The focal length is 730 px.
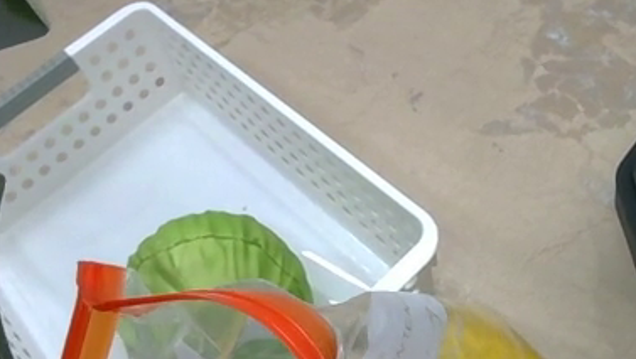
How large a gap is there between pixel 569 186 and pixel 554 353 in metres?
0.107

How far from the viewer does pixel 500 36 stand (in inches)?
20.44

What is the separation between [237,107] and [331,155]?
0.336 ft

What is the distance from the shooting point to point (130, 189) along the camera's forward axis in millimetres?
521

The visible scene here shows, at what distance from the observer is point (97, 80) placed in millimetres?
502

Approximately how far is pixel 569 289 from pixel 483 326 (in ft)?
0.438

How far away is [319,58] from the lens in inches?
21.80

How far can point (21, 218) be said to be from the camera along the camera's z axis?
501mm

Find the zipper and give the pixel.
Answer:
[80,356]

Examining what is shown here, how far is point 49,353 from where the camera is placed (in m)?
0.458

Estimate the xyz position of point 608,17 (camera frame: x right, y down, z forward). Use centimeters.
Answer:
(20.3, -11.3, 50.4)

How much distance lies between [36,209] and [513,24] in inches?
14.16

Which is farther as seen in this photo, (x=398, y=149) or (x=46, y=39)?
(x=46, y=39)

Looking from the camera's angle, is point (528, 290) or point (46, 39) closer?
point (528, 290)

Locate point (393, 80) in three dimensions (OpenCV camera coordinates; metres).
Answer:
(0.055, -0.071, 0.521)

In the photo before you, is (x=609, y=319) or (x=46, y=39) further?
(x=46, y=39)

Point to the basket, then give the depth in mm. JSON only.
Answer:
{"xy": [299, 145], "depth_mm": 439}

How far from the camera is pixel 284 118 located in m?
0.424

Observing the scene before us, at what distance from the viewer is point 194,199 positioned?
0.501 meters
